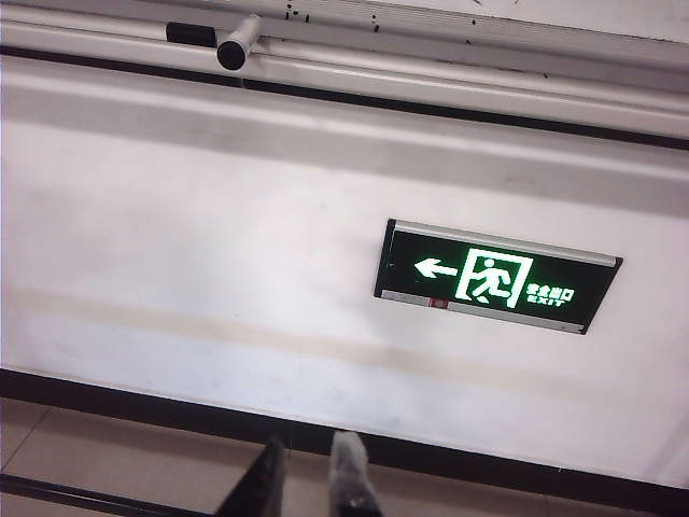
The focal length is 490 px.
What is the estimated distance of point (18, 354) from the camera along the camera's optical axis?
1.018 metres

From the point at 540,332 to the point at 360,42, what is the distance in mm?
617

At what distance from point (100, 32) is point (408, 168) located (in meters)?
0.410

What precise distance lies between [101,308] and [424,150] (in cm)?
65.6

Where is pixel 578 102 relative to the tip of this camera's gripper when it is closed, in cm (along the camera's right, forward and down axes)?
(16.2, 23.6, -14.1)

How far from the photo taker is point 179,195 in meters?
0.732

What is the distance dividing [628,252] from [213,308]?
0.671 metres

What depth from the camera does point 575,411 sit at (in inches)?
36.04

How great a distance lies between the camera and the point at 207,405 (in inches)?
41.63

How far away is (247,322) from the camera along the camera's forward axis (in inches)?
34.69

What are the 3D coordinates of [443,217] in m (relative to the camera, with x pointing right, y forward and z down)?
(0.134, 0.708, -0.058)

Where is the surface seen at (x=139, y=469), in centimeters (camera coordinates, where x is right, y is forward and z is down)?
(-44.5, 103.6, 44.7)

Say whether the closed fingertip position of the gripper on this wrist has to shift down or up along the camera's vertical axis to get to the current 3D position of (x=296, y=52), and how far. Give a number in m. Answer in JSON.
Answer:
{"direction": "up", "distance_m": 0.186}

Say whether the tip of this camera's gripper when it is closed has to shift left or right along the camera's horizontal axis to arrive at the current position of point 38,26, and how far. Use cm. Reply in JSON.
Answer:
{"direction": "left", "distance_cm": 21.6}

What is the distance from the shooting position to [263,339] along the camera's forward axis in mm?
903

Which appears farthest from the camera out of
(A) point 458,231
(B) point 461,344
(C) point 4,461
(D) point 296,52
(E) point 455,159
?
(C) point 4,461

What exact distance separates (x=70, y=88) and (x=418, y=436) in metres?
0.870

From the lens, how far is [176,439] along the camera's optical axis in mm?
1097

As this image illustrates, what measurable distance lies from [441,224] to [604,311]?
0.304m

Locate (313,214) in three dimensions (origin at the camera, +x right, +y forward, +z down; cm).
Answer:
(-5.5, 73.0, -6.3)

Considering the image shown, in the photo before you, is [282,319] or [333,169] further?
[282,319]

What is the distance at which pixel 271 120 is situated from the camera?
64.3 cm

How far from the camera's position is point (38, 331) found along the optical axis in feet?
3.164

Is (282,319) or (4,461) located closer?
(282,319)

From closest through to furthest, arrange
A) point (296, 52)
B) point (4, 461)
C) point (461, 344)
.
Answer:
point (296, 52) < point (461, 344) < point (4, 461)

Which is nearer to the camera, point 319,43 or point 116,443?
point 319,43

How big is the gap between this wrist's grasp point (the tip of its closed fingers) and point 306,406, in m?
0.951
